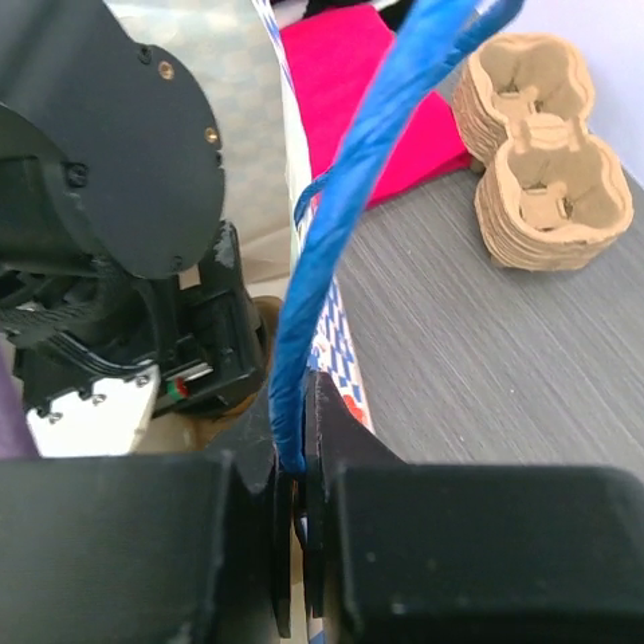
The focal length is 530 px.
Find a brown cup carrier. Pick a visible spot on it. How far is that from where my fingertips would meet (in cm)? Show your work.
Where the fingertips would meet: at (303, 385), depth: about 14.9 cm
Brown cup carrier: at (554, 201), depth: about 46.2 cm
Ahead = object depth - fingertip depth = 46.2 - 14.9 = 31.3 cm
Right of the fingertips: about 21.6 cm
Down from the fingertips: about -12.4 cm
Total distance = sqrt(ahead^2 + right^2 + down^2) = sqrt(31.3^2 + 21.6^2 + (-12.4)^2) = 40.0 cm
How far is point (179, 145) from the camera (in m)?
0.13
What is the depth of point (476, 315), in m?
0.48
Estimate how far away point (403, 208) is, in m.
0.51
